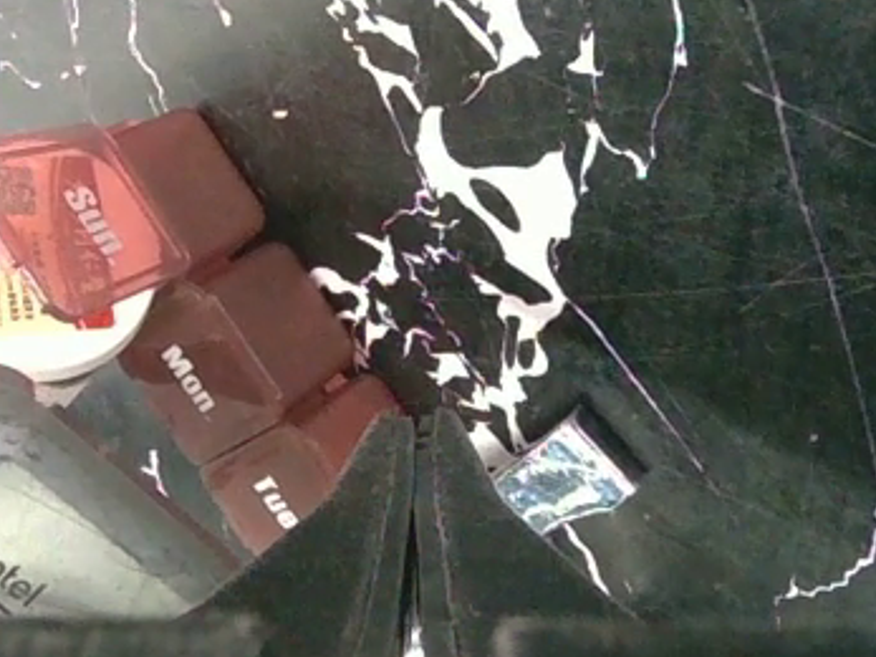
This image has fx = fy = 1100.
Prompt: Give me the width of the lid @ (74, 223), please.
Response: The true width of the lid @ (74, 223) is 2.5 centimetres.

